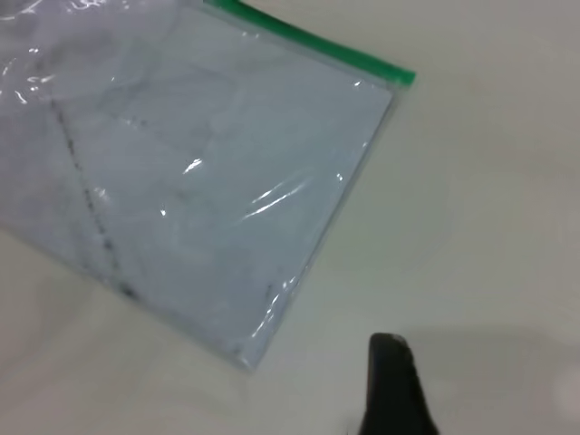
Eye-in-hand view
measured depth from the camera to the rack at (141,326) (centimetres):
Can't see any rack
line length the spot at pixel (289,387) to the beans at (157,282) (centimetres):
Not visible
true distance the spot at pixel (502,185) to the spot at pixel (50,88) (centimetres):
34.8
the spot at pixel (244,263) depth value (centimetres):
38.7
